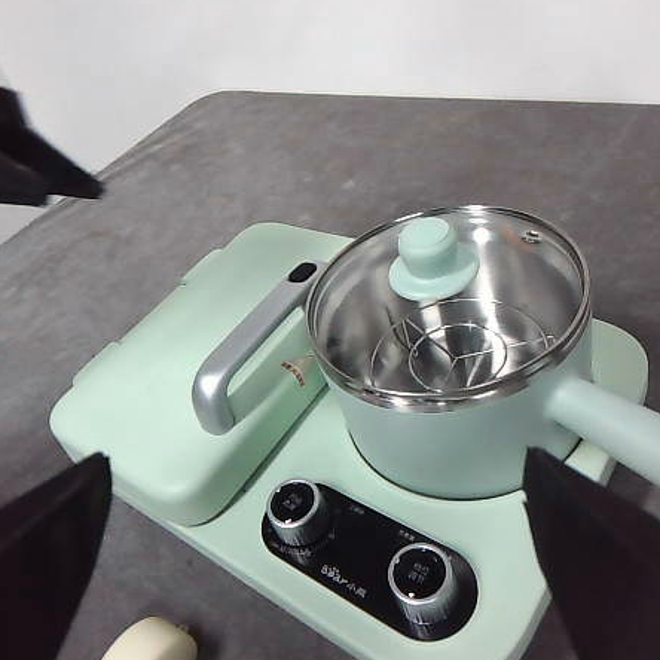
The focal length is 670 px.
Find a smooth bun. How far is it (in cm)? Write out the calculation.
Location: (152, 645)
Edge pixels: (112, 643), (196, 643)
Size in the image = 196 - 112 = 84 px
Physical size ≈ 5.0 cm
Depth = focal length * physical size / size in the image = 670 * 5.0 / 84 = 39.9 cm
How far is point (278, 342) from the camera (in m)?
0.45
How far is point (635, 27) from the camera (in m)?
0.68
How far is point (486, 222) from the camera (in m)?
0.39
